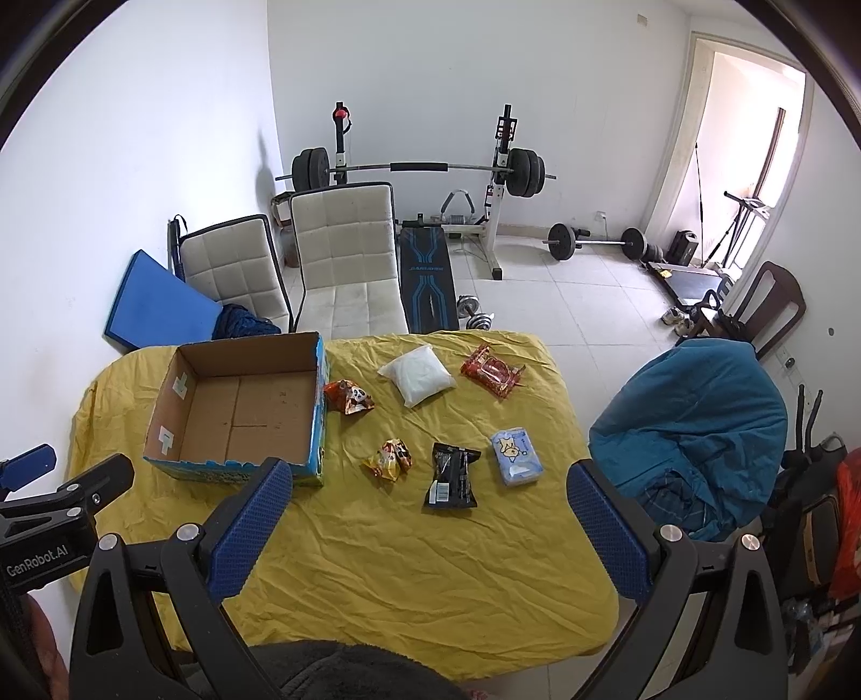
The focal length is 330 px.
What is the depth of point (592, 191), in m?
2.15
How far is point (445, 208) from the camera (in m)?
2.16
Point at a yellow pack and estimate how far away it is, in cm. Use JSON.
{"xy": [389, 459], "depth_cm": 51.9}
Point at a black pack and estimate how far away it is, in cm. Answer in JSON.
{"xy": [452, 476], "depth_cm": 52.0}
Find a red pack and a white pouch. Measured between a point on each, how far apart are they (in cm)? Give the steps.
Red pack: pixel (493, 371), depth ≈ 65.1 cm
White pouch: pixel (417, 374), depth ≈ 62.1 cm
Difference in the image plane ≈ 14.8 cm
Depth difference = 65.1 − 62.1 = 3.0 cm
Distance = √(difference in the image plane² + depth difference²) = √(14.8² + 3.0²) = 15.1 cm
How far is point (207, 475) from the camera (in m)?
0.46
